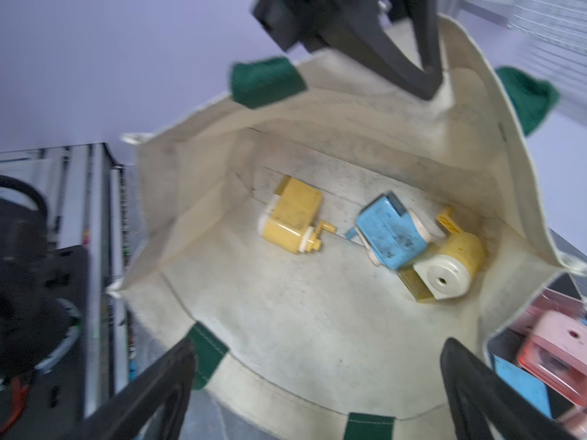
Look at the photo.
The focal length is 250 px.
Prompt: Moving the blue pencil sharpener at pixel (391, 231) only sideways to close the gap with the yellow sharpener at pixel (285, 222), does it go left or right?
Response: left

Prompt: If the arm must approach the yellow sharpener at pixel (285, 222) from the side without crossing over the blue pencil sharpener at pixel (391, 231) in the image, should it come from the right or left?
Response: left

